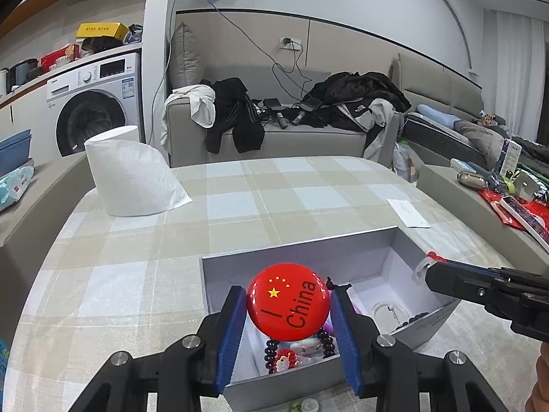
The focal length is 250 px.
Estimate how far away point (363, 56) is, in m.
1.654
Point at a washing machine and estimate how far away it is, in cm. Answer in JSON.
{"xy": [95, 98], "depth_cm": 83.3}
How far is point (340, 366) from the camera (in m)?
0.127
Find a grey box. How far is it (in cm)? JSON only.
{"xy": [379, 262], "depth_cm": 24.2}
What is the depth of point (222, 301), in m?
0.198
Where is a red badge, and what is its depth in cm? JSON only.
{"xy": [287, 298], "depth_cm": 11.6}
